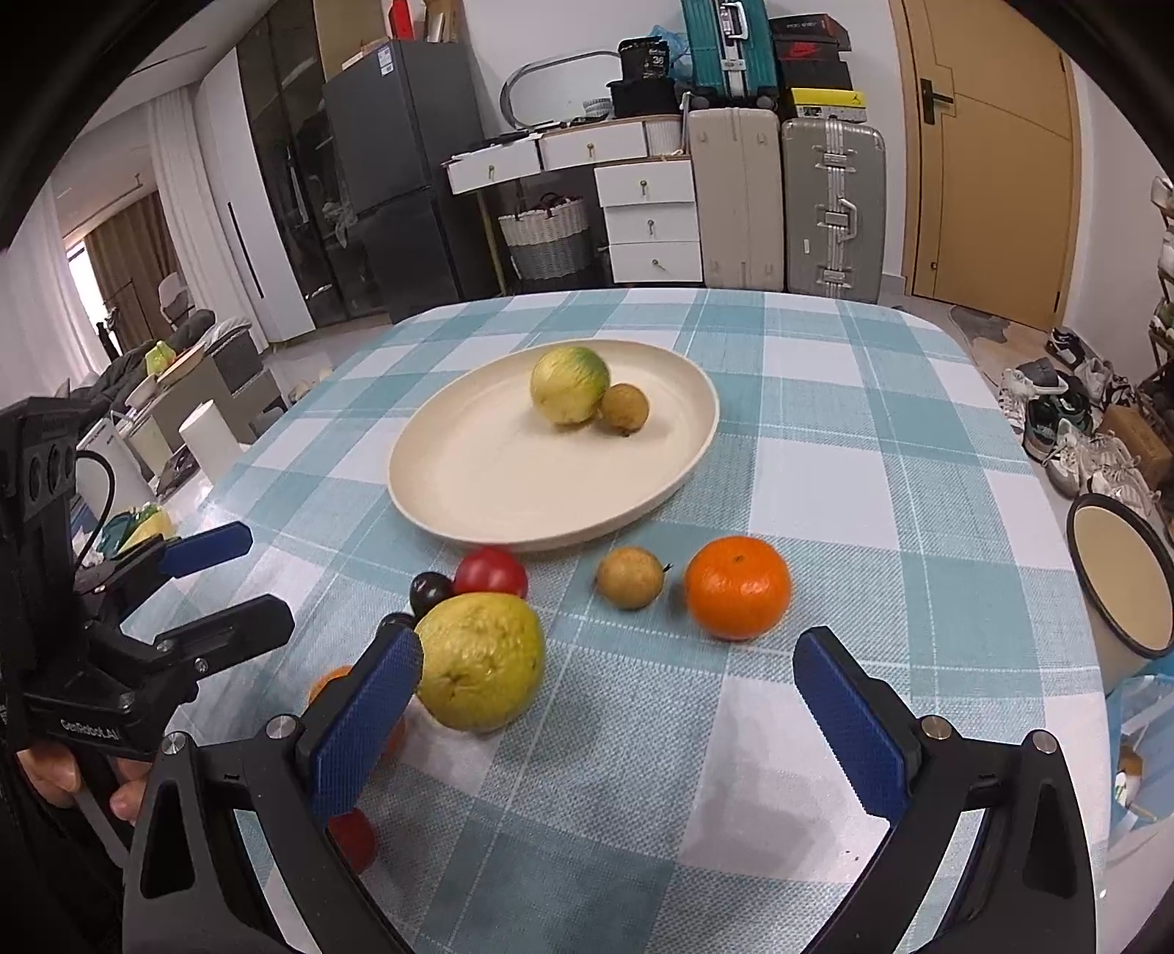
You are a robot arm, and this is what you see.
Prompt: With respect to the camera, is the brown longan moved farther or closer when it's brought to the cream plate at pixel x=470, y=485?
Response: Farther

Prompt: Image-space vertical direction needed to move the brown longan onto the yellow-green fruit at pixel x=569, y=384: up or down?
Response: Up

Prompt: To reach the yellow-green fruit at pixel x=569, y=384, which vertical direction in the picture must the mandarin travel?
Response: Up

